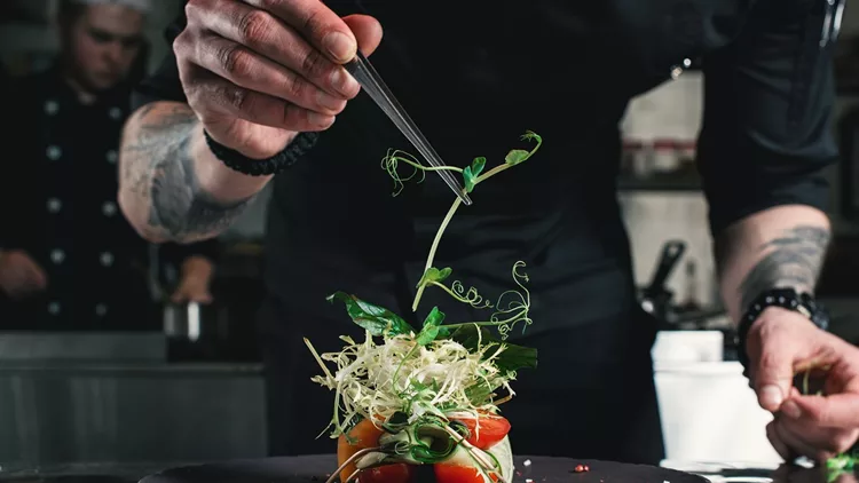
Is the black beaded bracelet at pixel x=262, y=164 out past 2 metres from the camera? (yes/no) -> no
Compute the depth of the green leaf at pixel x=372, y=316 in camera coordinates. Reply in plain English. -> Around 1.011 metres.
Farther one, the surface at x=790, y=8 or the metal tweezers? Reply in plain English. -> The farther one is the surface at x=790, y=8.
